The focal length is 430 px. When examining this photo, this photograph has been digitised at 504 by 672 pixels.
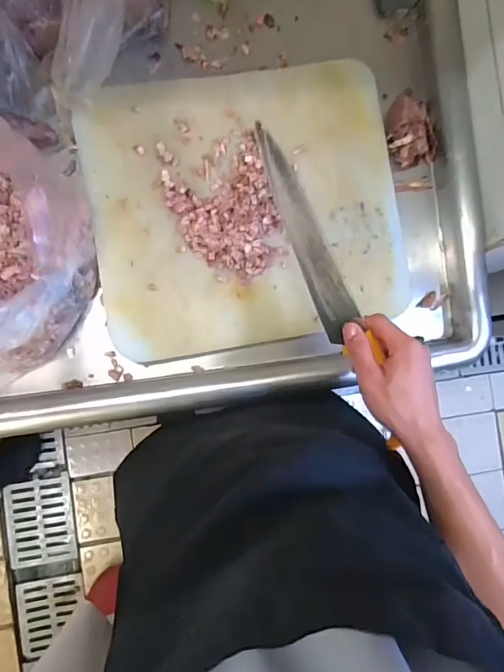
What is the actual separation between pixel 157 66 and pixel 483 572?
2.219 ft

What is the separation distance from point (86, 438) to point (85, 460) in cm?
6.7

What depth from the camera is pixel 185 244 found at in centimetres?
55.0

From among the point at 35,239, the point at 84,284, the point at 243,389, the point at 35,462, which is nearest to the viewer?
the point at 35,239

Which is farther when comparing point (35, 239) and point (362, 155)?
point (362, 155)

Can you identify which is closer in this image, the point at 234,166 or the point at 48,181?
the point at 48,181

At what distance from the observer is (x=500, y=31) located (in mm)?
532

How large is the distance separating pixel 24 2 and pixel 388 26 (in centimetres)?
46.7

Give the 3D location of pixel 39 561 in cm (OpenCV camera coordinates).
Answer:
(-64.5, 68.3, 128.2)

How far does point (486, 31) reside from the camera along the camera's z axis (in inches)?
21.69

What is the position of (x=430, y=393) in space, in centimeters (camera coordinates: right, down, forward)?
(17.4, 5.6, 42.0)

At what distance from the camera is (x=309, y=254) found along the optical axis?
454 mm

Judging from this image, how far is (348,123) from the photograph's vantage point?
1.814 ft

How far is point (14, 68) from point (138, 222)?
0.769 feet

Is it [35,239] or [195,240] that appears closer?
[35,239]

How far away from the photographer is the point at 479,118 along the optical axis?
58.0 cm

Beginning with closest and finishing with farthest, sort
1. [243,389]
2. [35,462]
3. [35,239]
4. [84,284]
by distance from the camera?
[35,239], [84,284], [243,389], [35,462]

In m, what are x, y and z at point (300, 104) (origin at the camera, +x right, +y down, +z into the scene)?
(0.061, -0.294, 0.555)

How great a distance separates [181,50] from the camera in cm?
57.6

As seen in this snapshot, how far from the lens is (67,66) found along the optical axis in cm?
49.4

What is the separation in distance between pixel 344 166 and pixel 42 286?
1.307 feet

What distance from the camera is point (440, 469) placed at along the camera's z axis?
39.4cm

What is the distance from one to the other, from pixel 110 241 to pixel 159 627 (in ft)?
1.418
